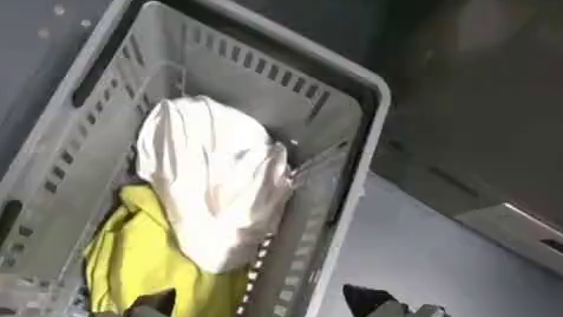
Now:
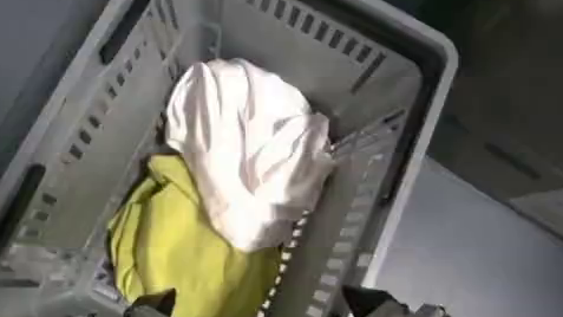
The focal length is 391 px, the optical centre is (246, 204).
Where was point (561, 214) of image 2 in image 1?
[501, 227]
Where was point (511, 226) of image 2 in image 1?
[460, 239]
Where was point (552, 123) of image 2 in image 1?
[479, 148]
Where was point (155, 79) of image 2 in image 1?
[125, 116]
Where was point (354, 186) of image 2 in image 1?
[308, 209]
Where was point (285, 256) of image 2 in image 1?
[251, 275]
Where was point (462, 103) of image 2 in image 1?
[403, 131]
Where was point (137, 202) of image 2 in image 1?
[110, 230]
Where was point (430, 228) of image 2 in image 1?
[386, 244]
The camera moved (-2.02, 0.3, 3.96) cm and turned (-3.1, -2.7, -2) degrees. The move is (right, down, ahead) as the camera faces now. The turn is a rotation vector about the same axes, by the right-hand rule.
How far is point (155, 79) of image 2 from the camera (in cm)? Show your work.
In image 1: (125, 116)
Lens distortion: small
Without the rotation = (125, 116) rotated by (3.1, 2.7, 2) degrees = (147, 91)
Shift in y = 91 − 79 = 12 px
Pixels from centre = 91 − 204 = -113 px
Depth = (focal length × move down − pixels from centre × move ahead) ÷ shift = (391 × 0.3 − (-113) × 3.96) ÷ 12 = (117.3 − (-447.48)) ÷ 12 = 564.78 ÷ 12 = 47.1 cm
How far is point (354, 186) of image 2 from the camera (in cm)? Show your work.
In image 1: (308, 209)
Lens distortion: small
Without the rotation = (308, 209) rotated by (3.1, 2.7, 2) degrees = (327, 190)
Shift in x = 327 − 354 = -27 px
Pixels from centre = 327 − 246 = 81 px
Depth = (focal length × move right − pixels from centre × move ahead) ÷ shift = (391 × (-2.02) − 81 × 3.96) ÷ (-27) = (-789.82 − 320.76) ÷ (-27) = -1110.58 ÷ (-27) = 41.1 cm
